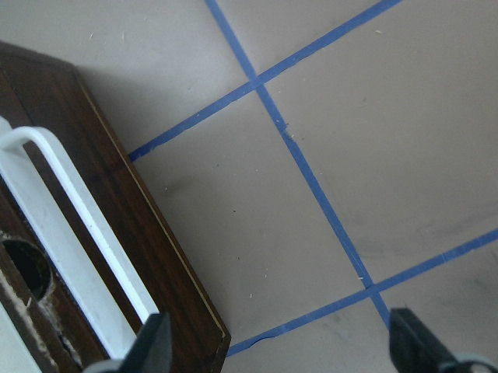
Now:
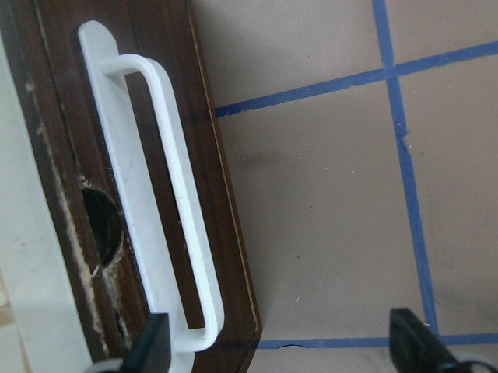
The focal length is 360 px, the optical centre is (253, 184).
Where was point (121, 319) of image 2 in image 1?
[65, 339]
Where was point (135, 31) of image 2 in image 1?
[27, 110]
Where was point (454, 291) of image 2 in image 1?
[371, 242]
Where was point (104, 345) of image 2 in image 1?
[52, 360]
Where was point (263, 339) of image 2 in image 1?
[233, 343]
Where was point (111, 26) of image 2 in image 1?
[3, 112]
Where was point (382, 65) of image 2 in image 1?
[248, 79]
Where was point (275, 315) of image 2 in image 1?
[238, 317]
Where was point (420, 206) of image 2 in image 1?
[318, 181]
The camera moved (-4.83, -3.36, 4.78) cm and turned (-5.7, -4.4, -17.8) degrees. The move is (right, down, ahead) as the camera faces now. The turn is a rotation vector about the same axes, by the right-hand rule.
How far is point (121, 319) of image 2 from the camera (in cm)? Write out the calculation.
In image 1: (65, 339)
Lens distortion: small
Without the rotation = (65, 339) rotated by (5.7, 4.4, 17.8) degrees = (73, 238)
Disparity in y = 238 − 319 = -81 px
Pixels from centre = 238 − 184 = 54 px
Depth = (focal length × move down − pixels from centre × move ahead) ÷ disparity = (360 × (-3.36) − 54 × 4.78) ÷ (-81) = (-1209.6 − 258.12) ÷ (-81) = -1467.72 ÷ (-81) = 18.1 cm
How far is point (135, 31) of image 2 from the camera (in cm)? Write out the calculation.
In image 1: (27, 110)
Lens distortion: small
Without the rotation = (27, 110) rotated by (5.7, 4.4, 17.8) degrees = (95, 14)
Disparity in x = 95 − 135 = -40 px
Pixels from centre = 95 − 253 = -158 px
Depth = (focal length × move right − pixels from centre × move ahead) ÷ disparity = (360 × (-4.83) − (-158) × 4.78) ÷ (-40) = (-1738.8 − (-755.24)) ÷ (-40) = -983.56 ÷ (-40) = 24.6 cm
